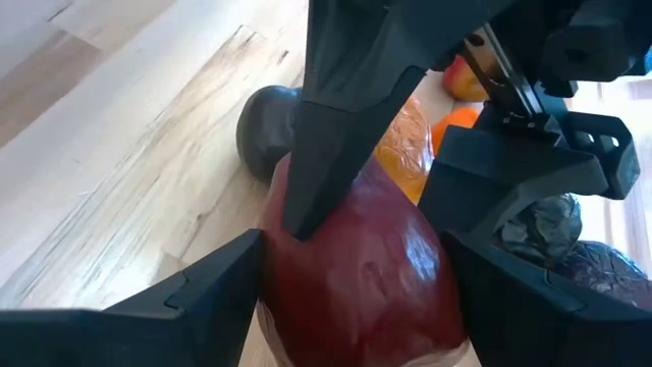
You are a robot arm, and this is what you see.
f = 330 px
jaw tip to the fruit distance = 3 centimeters
